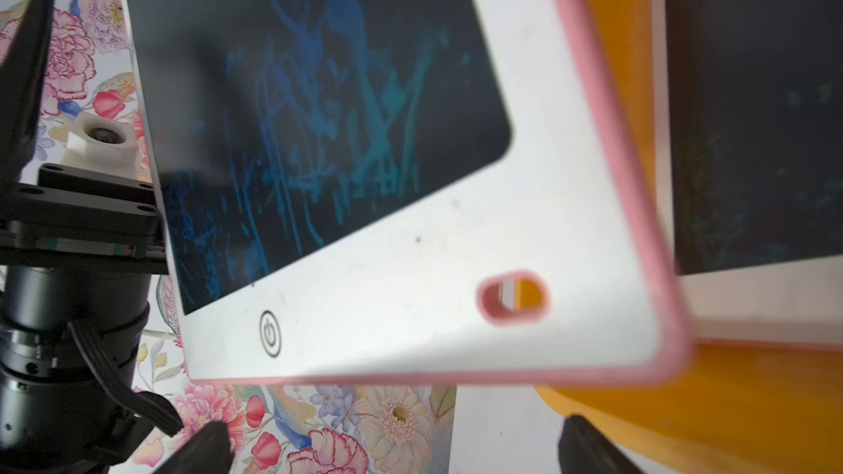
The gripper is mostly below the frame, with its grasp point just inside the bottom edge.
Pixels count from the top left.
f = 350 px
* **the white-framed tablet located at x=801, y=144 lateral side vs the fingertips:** right
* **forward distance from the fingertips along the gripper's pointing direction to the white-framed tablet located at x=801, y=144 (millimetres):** 67
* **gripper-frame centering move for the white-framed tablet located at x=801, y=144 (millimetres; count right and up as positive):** (146, 61)
